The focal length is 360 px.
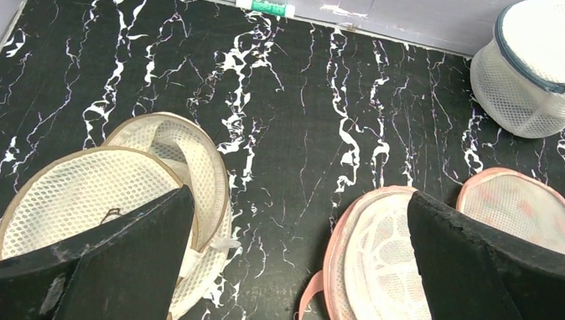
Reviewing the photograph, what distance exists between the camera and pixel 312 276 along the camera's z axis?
36.1 cm

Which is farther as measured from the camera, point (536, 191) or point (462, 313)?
point (536, 191)

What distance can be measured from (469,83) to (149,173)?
0.444 meters

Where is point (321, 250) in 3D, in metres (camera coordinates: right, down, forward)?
(0.041, 0.093, 0.373)

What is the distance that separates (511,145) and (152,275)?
506 mm

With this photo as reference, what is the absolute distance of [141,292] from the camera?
107mm

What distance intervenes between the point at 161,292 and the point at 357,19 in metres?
0.482

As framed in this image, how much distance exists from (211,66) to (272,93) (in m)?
0.080

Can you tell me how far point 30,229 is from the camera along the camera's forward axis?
31.1cm

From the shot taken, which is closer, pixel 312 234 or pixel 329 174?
pixel 312 234

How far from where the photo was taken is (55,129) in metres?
0.375

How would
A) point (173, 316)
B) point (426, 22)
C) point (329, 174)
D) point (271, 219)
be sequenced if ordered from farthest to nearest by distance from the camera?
point (426, 22) → point (329, 174) → point (271, 219) → point (173, 316)

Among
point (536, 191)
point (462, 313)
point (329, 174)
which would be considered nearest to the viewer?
point (462, 313)

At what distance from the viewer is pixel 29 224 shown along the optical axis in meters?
0.313

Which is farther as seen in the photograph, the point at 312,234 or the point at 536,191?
the point at 536,191

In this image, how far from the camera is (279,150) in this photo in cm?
40.9

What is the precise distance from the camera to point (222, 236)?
34.0 cm

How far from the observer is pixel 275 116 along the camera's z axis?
0.426 m

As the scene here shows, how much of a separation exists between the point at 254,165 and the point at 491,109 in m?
0.330

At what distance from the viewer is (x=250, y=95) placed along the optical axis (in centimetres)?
43.1

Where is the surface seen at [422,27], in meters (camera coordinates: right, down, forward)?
(0.205, -0.194, 0.512)

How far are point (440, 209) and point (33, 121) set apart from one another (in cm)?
40.2

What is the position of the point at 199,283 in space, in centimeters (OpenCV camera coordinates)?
(-7.3, 11.0, 32.9)
